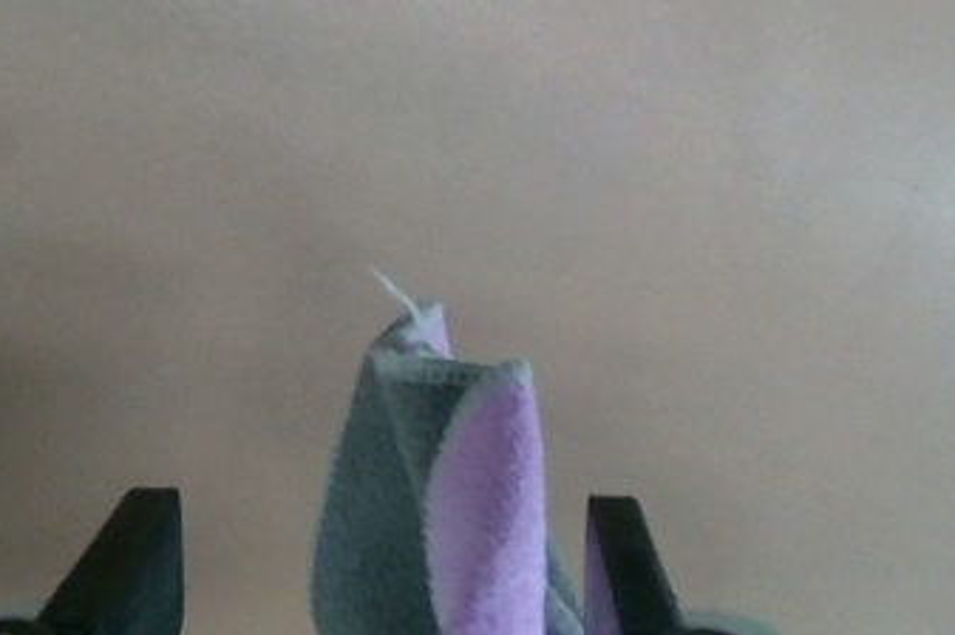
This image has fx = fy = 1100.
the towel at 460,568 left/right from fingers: 0.012 m to the right
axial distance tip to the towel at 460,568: 0.012 m
